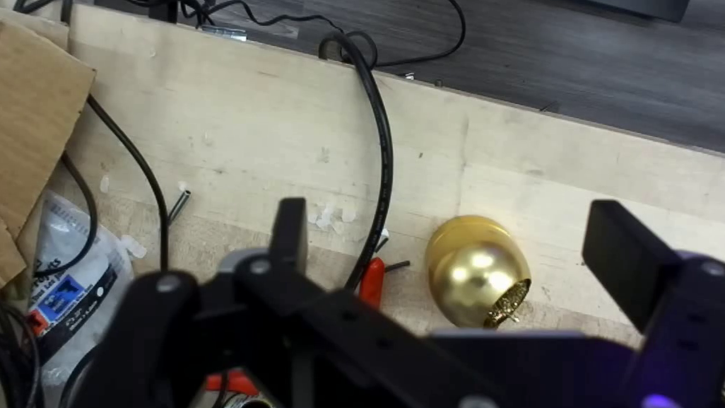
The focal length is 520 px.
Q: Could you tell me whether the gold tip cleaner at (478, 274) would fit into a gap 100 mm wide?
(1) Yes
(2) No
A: (1) Yes
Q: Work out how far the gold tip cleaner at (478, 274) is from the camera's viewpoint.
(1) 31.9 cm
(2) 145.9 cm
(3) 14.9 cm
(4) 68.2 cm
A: (1) 31.9 cm
